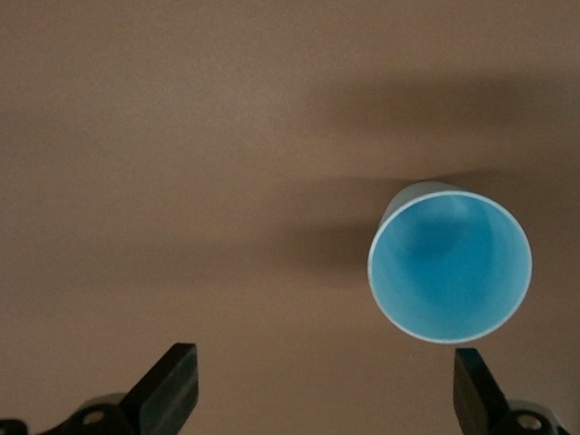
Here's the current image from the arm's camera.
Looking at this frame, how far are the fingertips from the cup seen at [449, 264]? Roughly 13.7 centimetres.
